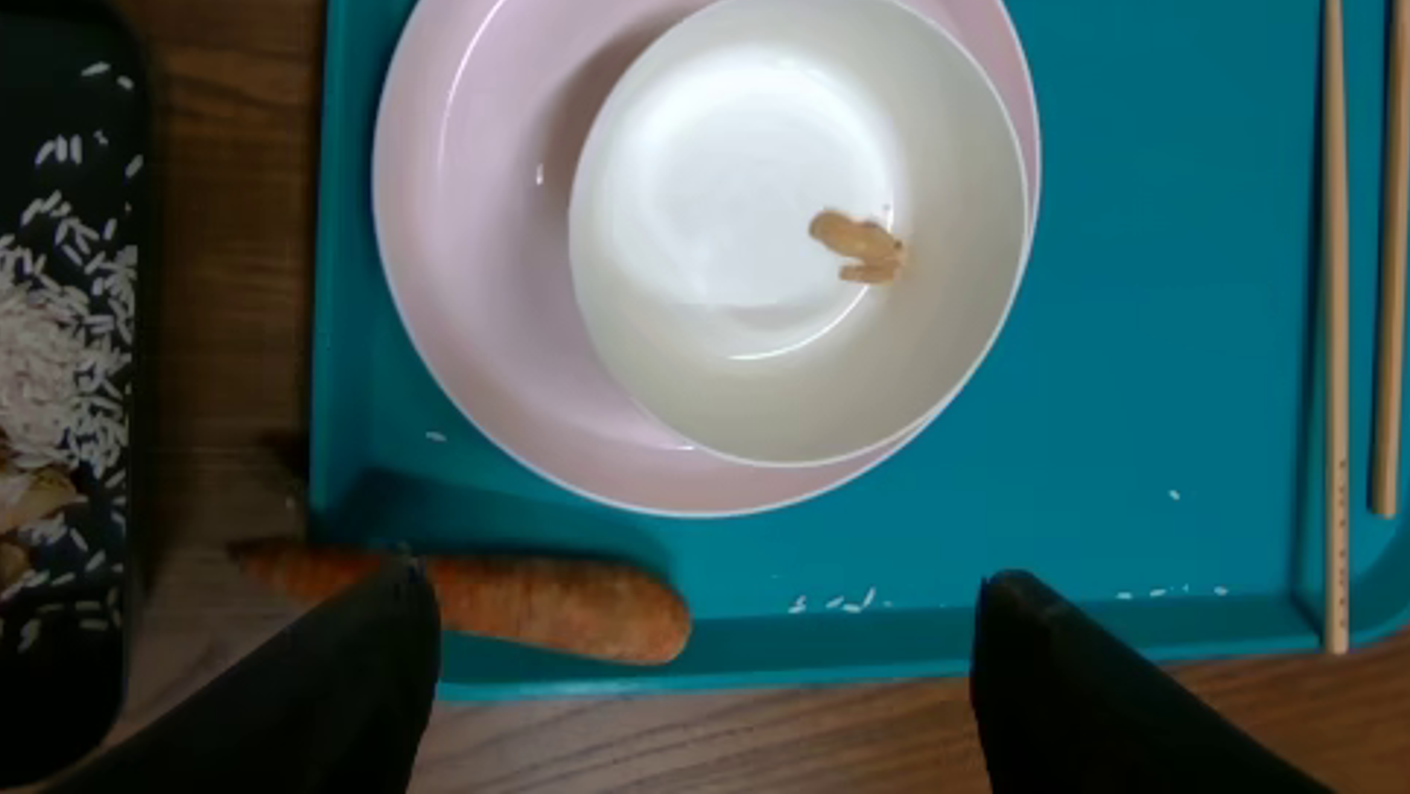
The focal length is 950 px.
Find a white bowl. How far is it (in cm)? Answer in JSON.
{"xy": [807, 106], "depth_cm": 27.1}
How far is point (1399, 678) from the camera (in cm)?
38.8
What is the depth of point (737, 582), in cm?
29.9
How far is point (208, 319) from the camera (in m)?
0.250
